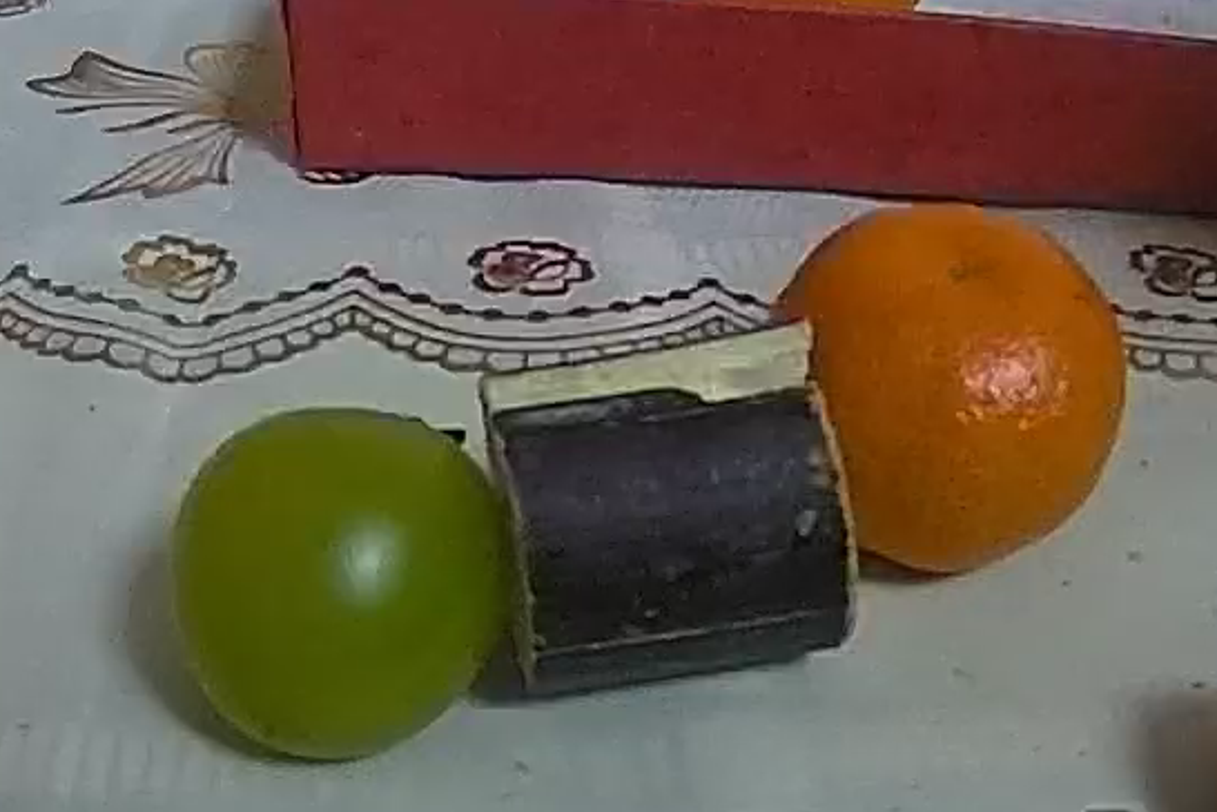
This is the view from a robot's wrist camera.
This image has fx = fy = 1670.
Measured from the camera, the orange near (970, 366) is 0.172 meters away.
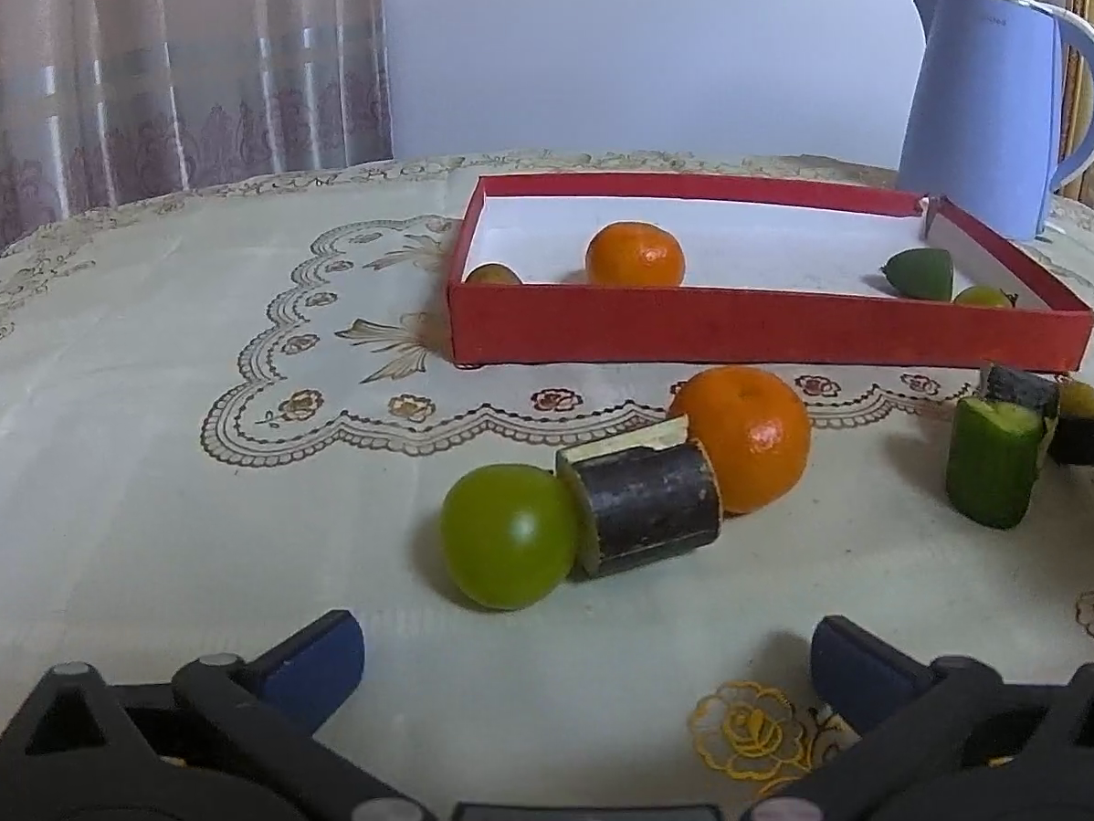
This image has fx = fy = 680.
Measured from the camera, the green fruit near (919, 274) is 0.320 meters away.
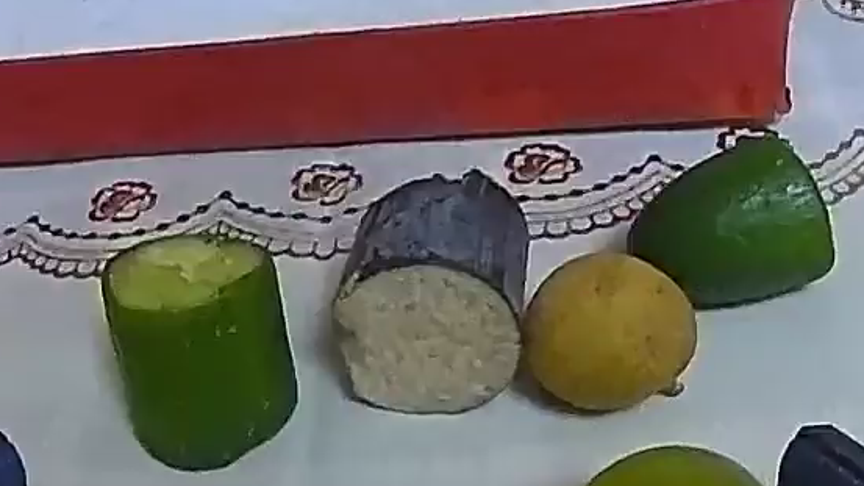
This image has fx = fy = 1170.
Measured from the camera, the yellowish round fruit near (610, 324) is 0.196 meters away.
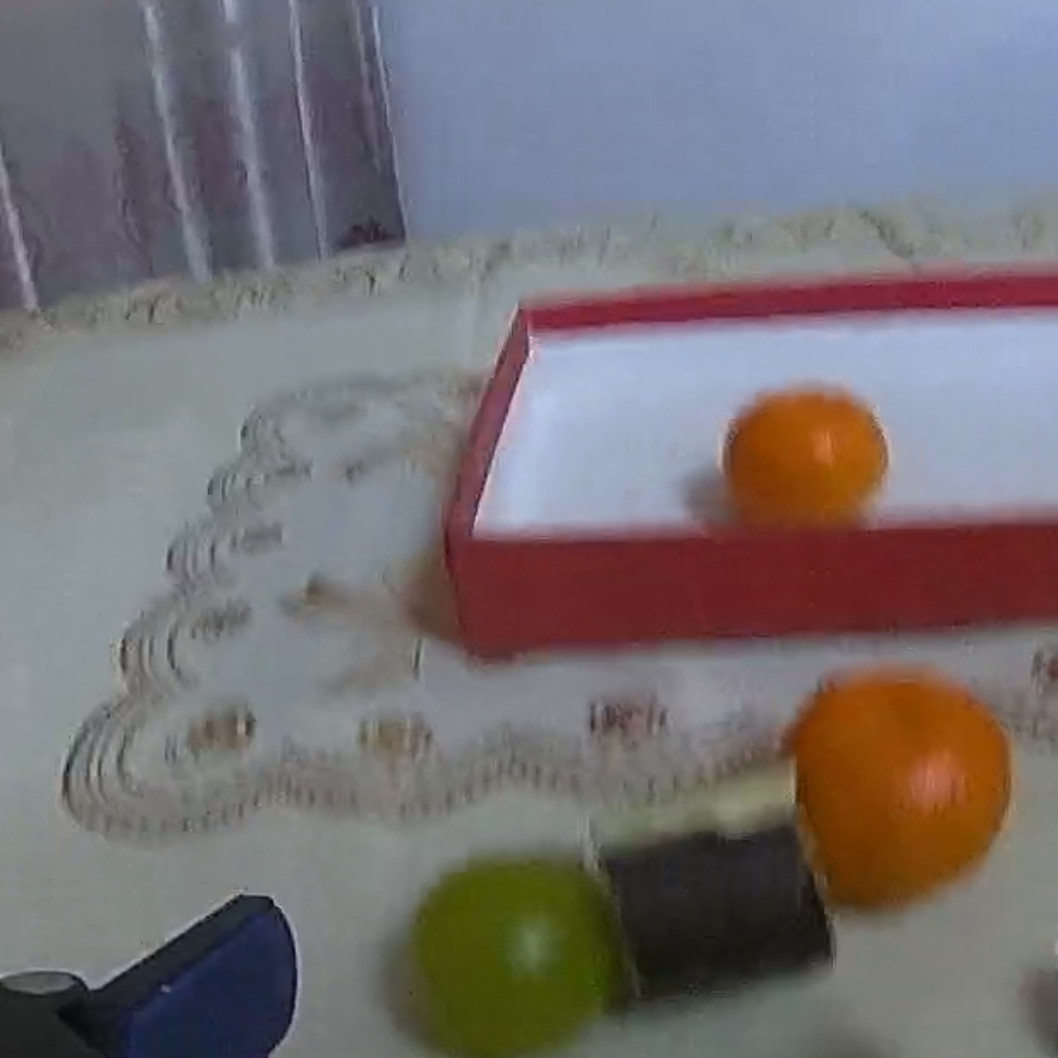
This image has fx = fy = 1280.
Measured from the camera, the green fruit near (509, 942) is 0.185 meters away.
